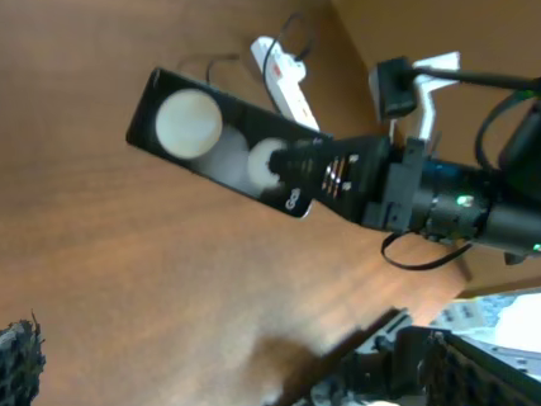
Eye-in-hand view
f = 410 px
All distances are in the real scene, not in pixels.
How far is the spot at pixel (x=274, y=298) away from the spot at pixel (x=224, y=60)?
Estimated: 42.5 centimetres.
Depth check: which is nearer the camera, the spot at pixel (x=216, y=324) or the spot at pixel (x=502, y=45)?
Pretty sure it's the spot at pixel (x=216, y=324).
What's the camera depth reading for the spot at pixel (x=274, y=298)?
About 58.1 centimetres from the camera.
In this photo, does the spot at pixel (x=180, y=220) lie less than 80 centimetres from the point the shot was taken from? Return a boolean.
true
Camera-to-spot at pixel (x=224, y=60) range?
The spot at pixel (x=224, y=60) sits about 73.0 centimetres away.
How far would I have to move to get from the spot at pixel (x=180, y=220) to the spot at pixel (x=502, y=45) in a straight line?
I'd say 76.1 centimetres.
